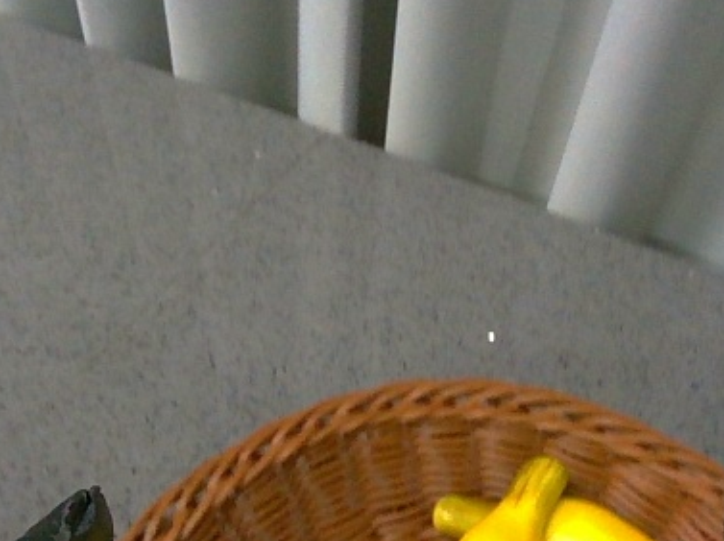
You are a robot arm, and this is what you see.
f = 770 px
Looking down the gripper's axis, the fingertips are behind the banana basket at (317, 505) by 146 mm.
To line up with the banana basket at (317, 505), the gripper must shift left.
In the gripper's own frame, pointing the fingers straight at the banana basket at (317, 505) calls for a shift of 15 mm left and 135 mm down.
